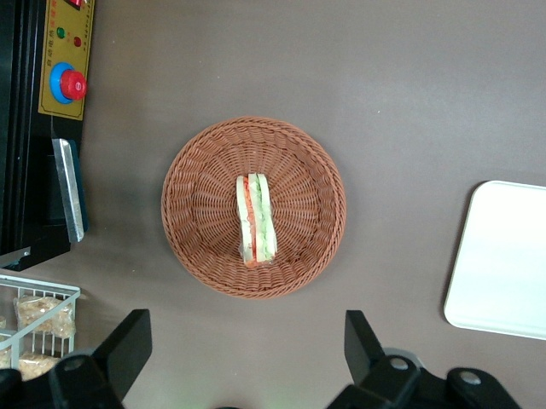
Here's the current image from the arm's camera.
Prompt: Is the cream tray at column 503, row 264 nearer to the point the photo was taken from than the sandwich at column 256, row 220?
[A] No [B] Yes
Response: A

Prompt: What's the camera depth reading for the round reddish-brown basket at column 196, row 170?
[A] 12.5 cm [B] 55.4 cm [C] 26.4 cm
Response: B

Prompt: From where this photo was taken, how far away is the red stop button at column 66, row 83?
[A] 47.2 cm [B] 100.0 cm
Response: A

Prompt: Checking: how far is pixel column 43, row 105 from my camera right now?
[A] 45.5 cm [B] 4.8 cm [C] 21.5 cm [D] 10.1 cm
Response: A

